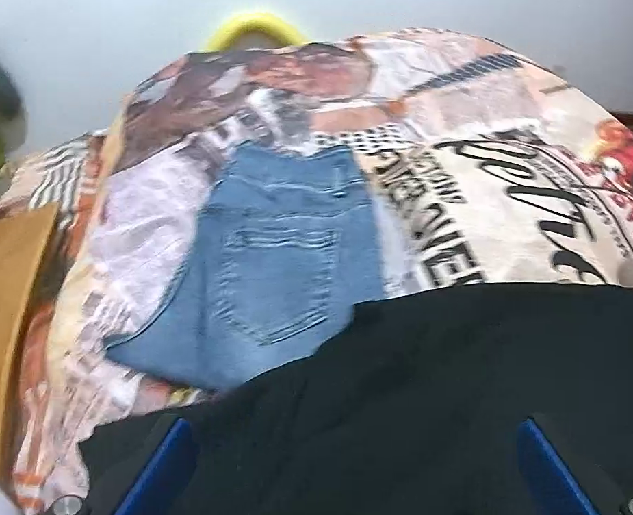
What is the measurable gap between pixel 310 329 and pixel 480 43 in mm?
570

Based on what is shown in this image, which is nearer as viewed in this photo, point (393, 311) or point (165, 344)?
point (393, 311)

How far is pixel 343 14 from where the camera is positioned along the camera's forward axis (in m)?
1.265

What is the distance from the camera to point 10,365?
0.372 metres

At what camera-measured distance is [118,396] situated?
289 millimetres

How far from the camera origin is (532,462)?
0.288ft

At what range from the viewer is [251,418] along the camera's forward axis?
25.6 cm

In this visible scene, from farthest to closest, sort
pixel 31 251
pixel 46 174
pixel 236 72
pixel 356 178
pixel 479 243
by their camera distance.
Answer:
pixel 46 174, pixel 236 72, pixel 31 251, pixel 356 178, pixel 479 243

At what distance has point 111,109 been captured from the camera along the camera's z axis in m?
1.306

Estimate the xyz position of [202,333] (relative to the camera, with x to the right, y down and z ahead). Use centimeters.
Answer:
(-10.1, 6.5, 35.7)

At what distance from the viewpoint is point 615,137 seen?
1.533 ft

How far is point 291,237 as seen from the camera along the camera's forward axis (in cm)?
42.7

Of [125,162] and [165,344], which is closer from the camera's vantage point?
[165,344]

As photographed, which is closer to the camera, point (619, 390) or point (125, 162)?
point (619, 390)

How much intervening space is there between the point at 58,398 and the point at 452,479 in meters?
0.317

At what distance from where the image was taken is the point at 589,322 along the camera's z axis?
238mm

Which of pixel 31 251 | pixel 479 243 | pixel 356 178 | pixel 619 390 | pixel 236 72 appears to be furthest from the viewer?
pixel 236 72

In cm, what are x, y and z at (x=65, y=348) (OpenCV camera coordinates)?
(-23.5, 7.7, 33.4)

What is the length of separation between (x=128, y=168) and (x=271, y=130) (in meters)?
0.204

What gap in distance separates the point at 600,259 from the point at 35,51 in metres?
1.603

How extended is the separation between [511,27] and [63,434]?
179.2cm

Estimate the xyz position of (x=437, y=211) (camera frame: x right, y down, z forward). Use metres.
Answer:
(0.108, -0.042, 0.368)

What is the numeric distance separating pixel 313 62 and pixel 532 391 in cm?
60.0
